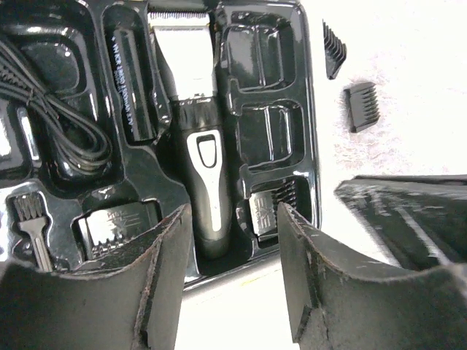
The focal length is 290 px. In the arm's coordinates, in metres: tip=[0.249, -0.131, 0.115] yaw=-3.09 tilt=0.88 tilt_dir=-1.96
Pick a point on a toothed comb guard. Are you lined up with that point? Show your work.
Toothed comb guard: at (362, 94)
Spot straight below the gripper: (196, 194)
Error right in the picture ≈ 0.209 m
Error up in the picture ≈ 0.091 m
Picture right, in the arm's axes = (cos(yaw), sin(yaw)) = (cos(-3.09), sin(-3.09)) = (-0.999, -0.052)
Picture up, in the arm's axes = (-sin(yaw), cos(yaw)) = (0.052, -0.999)
Move = error right · picture right + error up · picture up = 0.209 · (-0.999, -0.052) + 0.091 · (0.052, -0.999) = (-0.204, -0.102) m
New position = tip + move = (0.249, -0.131) + (-0.204, -0.102) = (0.045, -0.233) m
Length of the move = √((-0.204)² + (-0.102)²) = 0.228 m
Lined up (within 0.02 m)? 0.228 ≥ 0.02, so no
